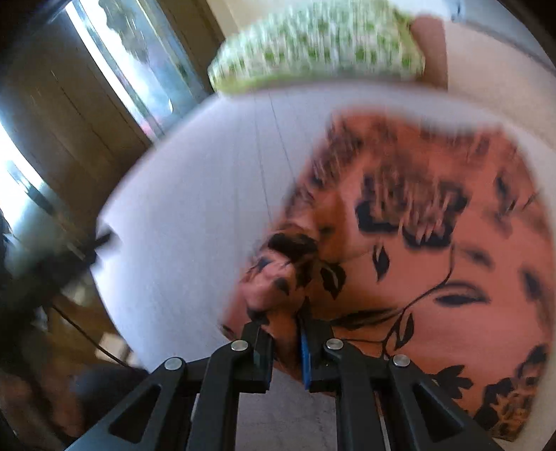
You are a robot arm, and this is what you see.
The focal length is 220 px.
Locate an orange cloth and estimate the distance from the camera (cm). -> 421,251, 13.3 cm
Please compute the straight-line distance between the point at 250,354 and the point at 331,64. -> approximately 50.6 cm
